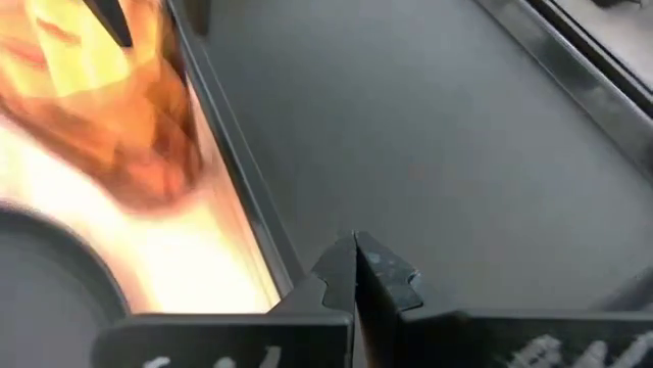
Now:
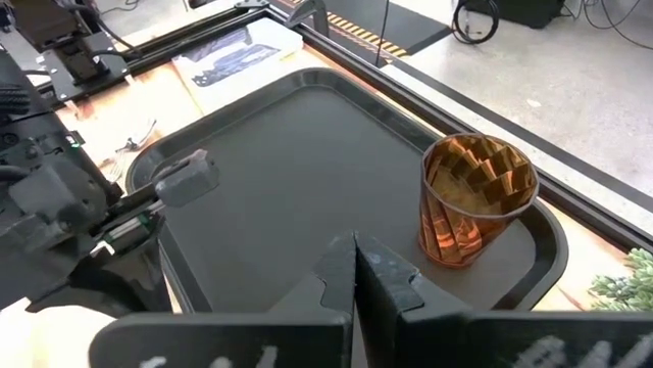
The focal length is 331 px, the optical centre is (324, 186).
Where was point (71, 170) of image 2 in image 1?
moved
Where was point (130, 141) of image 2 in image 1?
out of view
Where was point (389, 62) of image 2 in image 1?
out of view
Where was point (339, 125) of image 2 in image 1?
[448, 16]
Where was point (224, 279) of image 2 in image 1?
[287, 165]
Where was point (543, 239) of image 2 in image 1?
out of view
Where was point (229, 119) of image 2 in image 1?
out of view
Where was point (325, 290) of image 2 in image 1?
on the gripper
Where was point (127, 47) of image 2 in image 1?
out of view
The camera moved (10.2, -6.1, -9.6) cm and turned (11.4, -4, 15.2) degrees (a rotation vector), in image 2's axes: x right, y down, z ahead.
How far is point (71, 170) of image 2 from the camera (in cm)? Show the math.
Same point in image 1: it moved, so can't triangulate
Depth ≈ 18.8 cm
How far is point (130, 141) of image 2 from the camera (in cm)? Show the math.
Same point in image 1: out of view, so can't triangulate
Depth ≈ 52.0 cm
